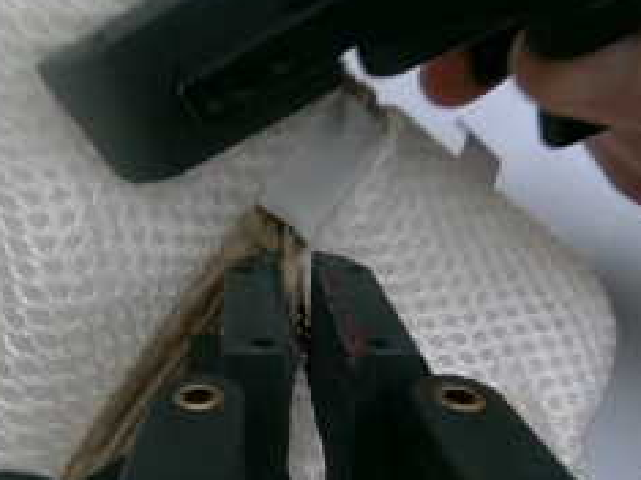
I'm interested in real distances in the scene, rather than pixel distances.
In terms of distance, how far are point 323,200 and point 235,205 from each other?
1.8cm

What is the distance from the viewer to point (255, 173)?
0.124 metres

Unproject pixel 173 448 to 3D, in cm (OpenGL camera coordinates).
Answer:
(-1.5, -2.1, -5.8)

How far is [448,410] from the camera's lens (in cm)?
6.8

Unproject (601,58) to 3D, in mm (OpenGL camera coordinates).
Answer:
(40, 26, -93)

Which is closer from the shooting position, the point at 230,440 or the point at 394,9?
the point at 230,440

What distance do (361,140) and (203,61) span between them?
5.2cm

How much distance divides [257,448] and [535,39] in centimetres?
7.0

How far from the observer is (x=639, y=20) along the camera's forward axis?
0.288ft

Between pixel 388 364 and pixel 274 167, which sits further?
pixel 274 167

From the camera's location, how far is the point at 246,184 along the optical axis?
0.124 m

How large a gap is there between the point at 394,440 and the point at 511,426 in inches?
0.60

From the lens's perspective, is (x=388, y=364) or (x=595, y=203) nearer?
(x=388, y=364)

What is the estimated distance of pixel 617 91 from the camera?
9.5 cm

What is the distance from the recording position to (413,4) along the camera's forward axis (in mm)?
85

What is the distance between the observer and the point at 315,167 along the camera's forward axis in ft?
0.423

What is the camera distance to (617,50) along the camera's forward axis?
9.3 centimetres

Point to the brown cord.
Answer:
[203,304]
